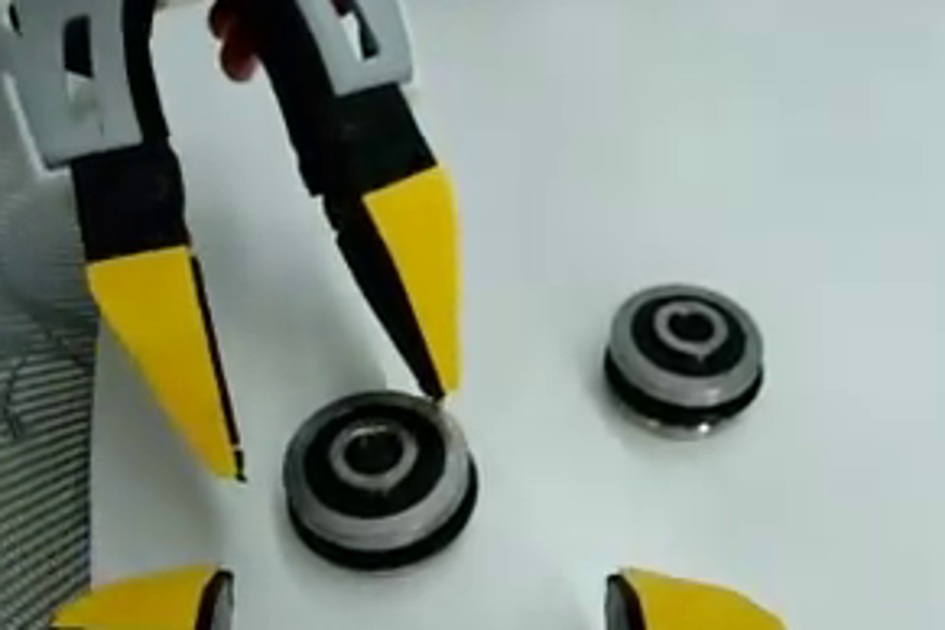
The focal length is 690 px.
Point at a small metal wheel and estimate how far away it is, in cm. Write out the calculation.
Location: (381, 478)
Endpoints: (289, 511), (465, 452)
Size in pixels = sqrt((465 - 289)^2 + (511 - 452)^2) = 186 px
Actual size ≈ 4.1 cm
Depth = focal length * actual size / size in pixels = 690 * 4.1 / 186 = 15.2 cm
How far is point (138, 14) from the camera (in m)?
0.145
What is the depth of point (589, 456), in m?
0.163
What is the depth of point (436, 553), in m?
0.142
